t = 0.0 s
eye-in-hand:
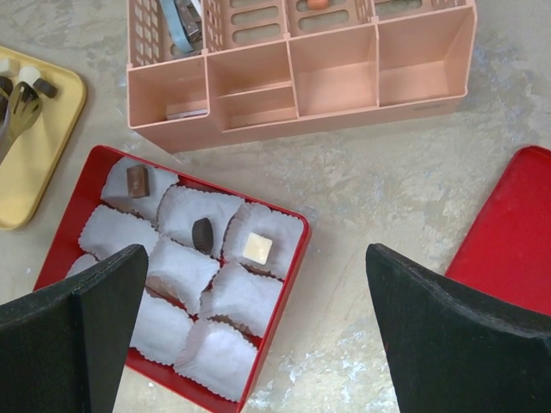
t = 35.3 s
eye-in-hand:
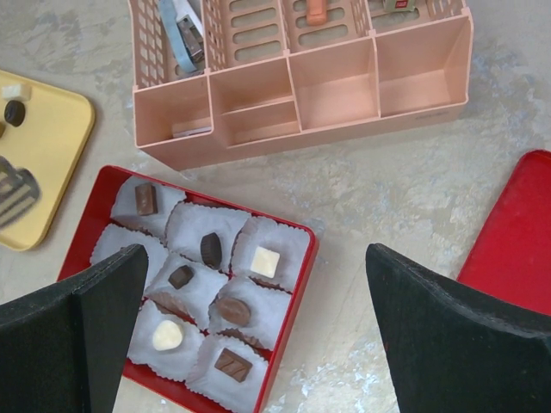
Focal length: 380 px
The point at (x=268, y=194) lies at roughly 43 cm from the camera.
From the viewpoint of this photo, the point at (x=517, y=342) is 6 cm away.
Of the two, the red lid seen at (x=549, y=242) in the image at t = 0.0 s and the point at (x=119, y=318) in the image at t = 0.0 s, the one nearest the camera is the point at (x=119, y=318) in the image at t = 0.0 s.
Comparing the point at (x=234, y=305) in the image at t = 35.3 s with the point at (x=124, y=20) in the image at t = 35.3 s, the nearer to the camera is the point at (x=234, y=305) in the image at t = 35.3 s.
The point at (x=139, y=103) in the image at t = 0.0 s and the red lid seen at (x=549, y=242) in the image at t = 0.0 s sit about 43 cm from each other.
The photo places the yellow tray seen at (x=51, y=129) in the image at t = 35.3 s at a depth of 50 cm.
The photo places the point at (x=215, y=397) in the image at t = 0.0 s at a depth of 37 cm.
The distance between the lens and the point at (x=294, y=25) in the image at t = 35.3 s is 46 cm.
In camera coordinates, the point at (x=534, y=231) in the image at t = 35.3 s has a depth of 37 cm.
